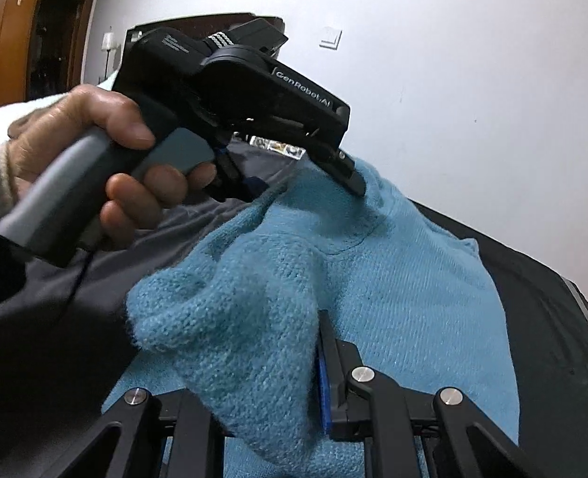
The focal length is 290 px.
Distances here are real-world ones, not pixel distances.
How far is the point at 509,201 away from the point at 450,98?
1.320 feet

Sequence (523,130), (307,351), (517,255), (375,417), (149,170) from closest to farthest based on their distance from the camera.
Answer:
(375,417) < (307,351) < (149,170) < (517,255) < (523,130)

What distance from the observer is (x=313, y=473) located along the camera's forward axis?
7.2cm

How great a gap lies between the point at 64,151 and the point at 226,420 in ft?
0.377

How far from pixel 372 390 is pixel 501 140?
1012 millimetres

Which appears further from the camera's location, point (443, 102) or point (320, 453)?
point (443, 102)

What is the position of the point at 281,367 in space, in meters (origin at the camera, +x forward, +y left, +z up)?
(0.078, 0.004, -0.037)

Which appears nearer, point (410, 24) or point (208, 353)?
point (208, 353)

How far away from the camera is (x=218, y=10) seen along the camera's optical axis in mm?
1152

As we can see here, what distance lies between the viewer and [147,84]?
117 mm

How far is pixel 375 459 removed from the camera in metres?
0.048

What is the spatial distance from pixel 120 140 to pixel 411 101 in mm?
1012

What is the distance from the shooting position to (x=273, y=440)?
0.221 feet

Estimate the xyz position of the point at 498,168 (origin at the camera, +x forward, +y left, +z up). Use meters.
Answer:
(0.776, -0.686, 0.243)

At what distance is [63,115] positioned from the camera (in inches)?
3.27

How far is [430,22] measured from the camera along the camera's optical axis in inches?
27.95

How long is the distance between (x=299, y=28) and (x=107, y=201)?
1244mm

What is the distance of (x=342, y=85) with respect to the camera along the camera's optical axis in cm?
98.8

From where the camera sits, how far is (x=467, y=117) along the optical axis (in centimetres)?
78.1

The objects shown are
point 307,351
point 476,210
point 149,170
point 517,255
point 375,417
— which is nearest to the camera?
point 375,417

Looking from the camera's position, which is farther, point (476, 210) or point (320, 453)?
point (476, 210)

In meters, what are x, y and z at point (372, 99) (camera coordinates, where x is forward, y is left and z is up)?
(0.947, -0.287, 0.511)
